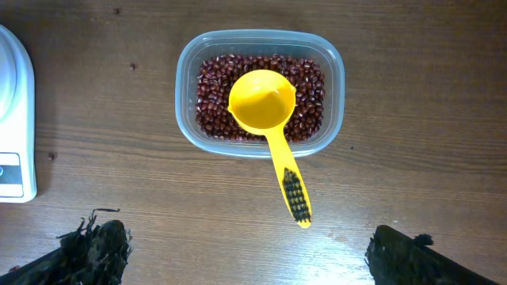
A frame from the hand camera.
Query: With respect to the gripper, is the yellow scoop near (263, 100) located on the left or on the right?
Result: right
